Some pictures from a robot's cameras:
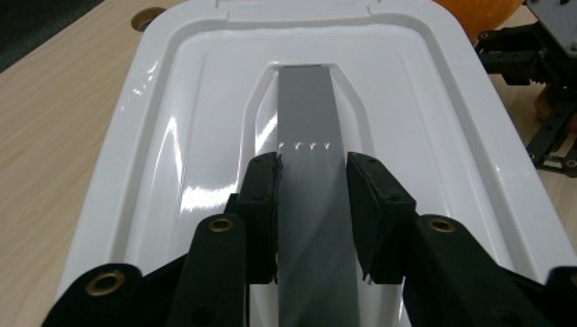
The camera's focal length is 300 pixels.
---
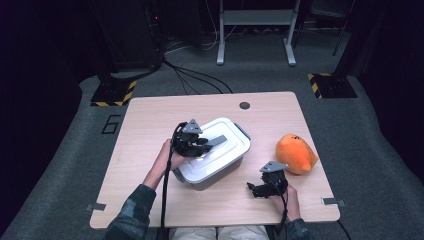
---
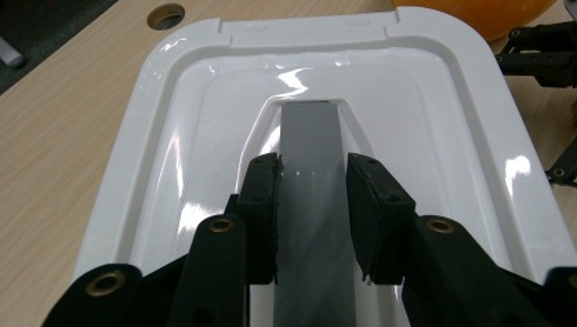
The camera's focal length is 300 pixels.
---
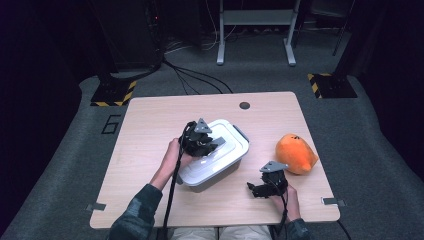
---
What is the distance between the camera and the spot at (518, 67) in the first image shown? Somewhere near 23.4cm.
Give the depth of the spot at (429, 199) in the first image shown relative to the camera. I'd estimate 16.4cm.
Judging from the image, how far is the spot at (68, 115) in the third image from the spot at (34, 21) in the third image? Approximately 162.6cm.
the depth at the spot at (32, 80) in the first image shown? The spot at (32, 80) in the first image shown sits about 32.7cm away.
